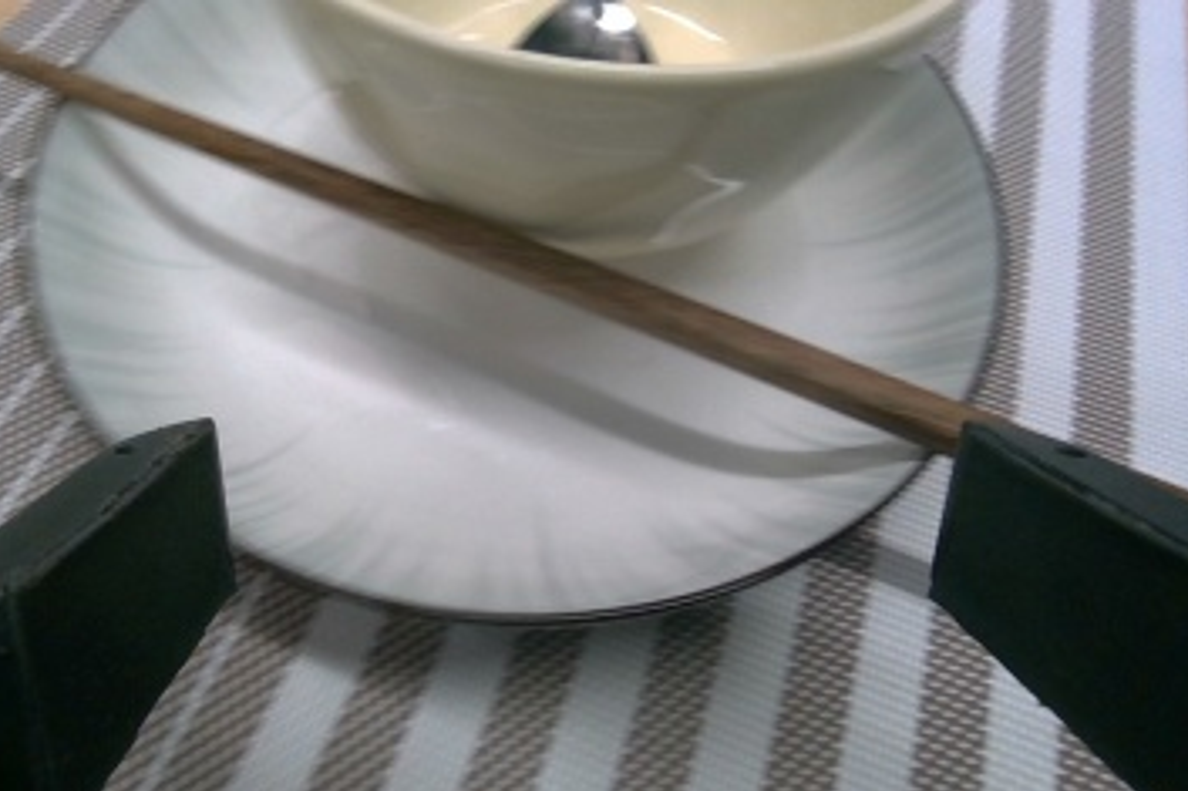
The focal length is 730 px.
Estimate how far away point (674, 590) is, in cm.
10.3
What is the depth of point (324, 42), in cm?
10.2
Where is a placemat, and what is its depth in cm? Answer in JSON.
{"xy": [806, 695], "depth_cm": 12.4}
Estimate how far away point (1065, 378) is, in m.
0.154
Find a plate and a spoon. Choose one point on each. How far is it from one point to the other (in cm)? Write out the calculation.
Plate: pixel (496, 462), depth ~ 13.5 cm
Spoon: pixel (560, 35), depth ~ 14.4 cm
Gap in the image plane ~ 8.4 cm
Depth gap = 14.4 - 13.5 = 0.9 cm
Straight-line distance = sqrt(gap in the image plane**2 + depth gap**2) = sqrt(8.4**2 + 0.9**2) = 8.4 cm
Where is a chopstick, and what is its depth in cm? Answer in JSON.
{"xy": [910, 412], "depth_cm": 10.3}
